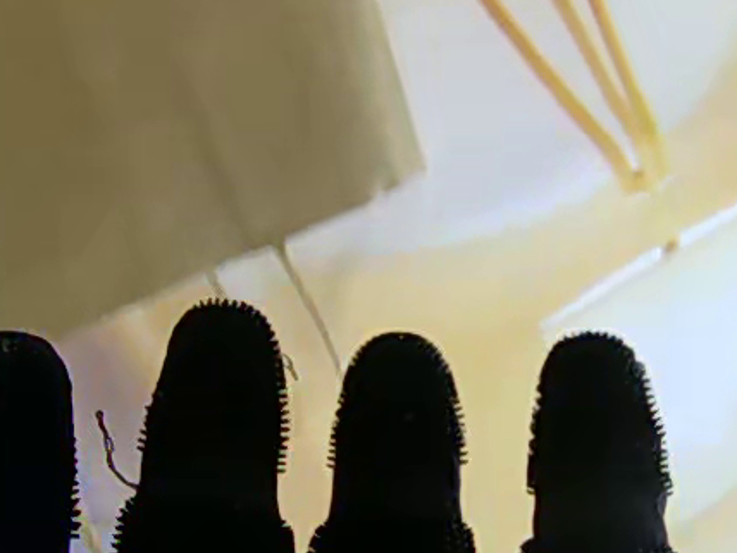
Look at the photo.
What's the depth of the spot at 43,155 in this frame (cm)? approximately 24.2 centimetres
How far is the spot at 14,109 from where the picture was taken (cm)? approximately 23.9 centimetres
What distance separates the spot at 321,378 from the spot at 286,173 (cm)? approximately 24.7 centimetres
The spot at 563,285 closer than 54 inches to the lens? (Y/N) Y
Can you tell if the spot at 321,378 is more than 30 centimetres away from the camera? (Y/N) Y
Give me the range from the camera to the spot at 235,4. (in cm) approximately 26.3 centimetres
